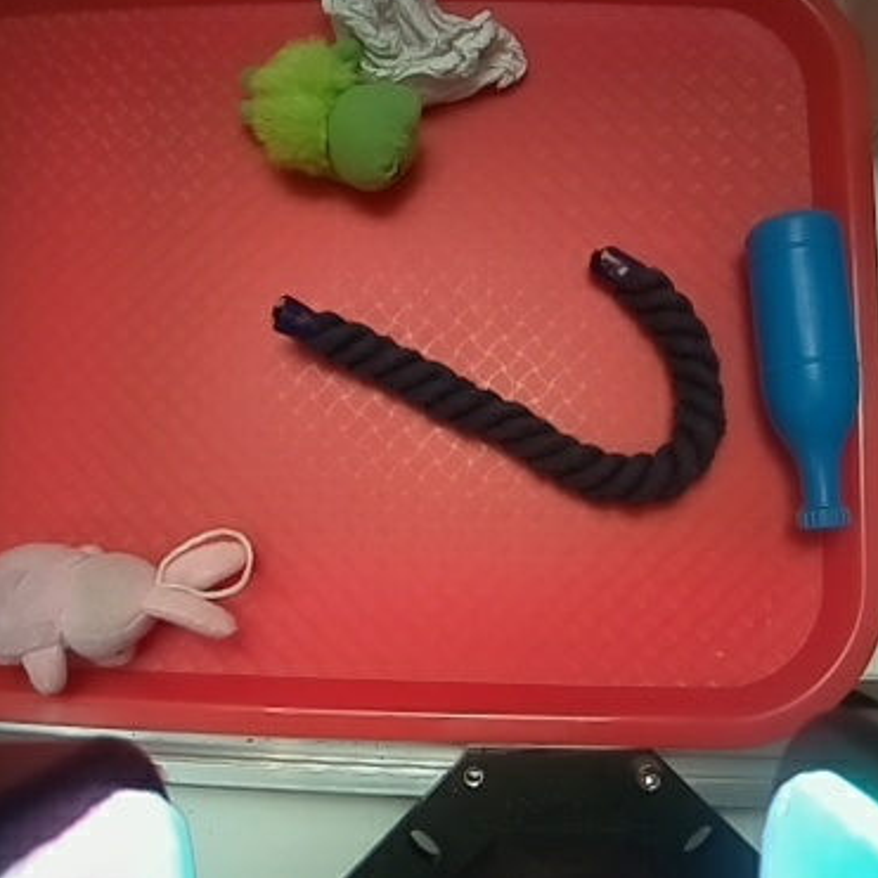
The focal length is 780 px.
In a list sorted by decreasing x-coordinate, would an object exactly at the image centre come after or before the pink plush bunny at column 86, row 597?

Before.

Looking from the camera, where would a wedge on the blue bottle at column 801, row 351 stop it from drifting sideways into the round green plush toy at column 332, row 117, left or right?

Left.

Is the pixel column number of the pink plush bunny at column 86, row 597 lower than that of the image's centre column?

Yes.

If a cursor that belongs on the blue bottle at column 801, row 351 sat on the round green plush toy at column 332, row 117 instead, which way would it be off, right or left?

Left.

In a top-to-bottom list of what's in the photo, would the blue bottle at column 801, row 351 be placed ahead of the pink plush bunny at column 86, row 597?

Yes.

